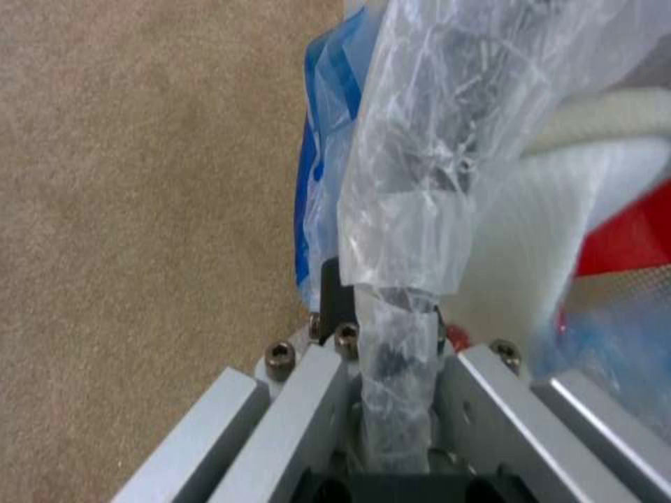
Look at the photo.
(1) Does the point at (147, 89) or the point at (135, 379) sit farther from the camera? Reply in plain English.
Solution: I think the point at (147, 89).
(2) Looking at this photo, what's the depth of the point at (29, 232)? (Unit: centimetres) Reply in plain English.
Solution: Approximately 34.3 cm.
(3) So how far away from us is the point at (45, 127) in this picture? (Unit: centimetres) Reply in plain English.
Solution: That's 36.8 cm.
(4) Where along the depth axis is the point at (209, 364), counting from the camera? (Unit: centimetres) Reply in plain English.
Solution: It's 35.8 cm away.
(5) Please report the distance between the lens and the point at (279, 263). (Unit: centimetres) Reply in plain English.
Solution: It's 40.0 cm away.
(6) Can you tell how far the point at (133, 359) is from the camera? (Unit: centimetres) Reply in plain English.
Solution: The point at (133, 359) sits about 34.2 cm away.
